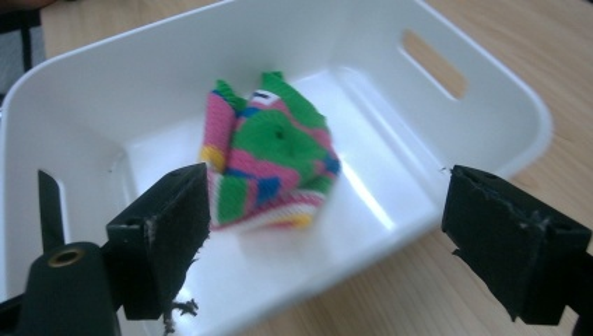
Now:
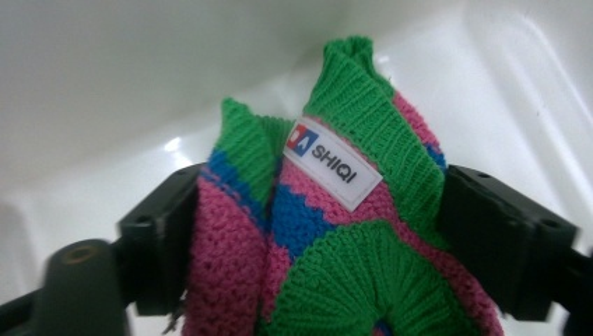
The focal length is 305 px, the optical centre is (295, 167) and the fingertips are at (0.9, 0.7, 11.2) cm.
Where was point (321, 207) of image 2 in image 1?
[259, 107]
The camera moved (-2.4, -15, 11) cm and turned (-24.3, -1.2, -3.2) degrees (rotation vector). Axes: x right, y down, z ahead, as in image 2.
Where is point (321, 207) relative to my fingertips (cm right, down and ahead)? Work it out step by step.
Same point in image 1: (259, 107)
Lens distortion: small
Without the rotation = (259, 107) rotated by (24.3, 1.2, 3.2) degrees = (267, -52)
Disparity in y = -52 - 207 = -259 px
Pixels from centre = -52 - 167 = -219 px
Depth = (focal length × move down - pixels from centre × move ahead) / disparity = (305 × (-15) - (-219) × 11) / (-259) = (-4575 - (-2409)) / (-259) = -2166 / (-259) = 8.4 cm
Right of the camera = (x - centre x) × depth / focal length = (321 - 295) × 8.4 / 305 = 0.7 cm
Down from the camera = (y - centre y) × depth / focal length = (207 - 167) × 8.4 / 305 = 1.1 cm
From the fingertips = (right, down, depth) - fingertips = (0.7, 1.1, 8.4) - (0.9, 0.7, 11.2) = (-0.2, 0.4, -2.8) cm
Is that point where the fingertips would close? maybe
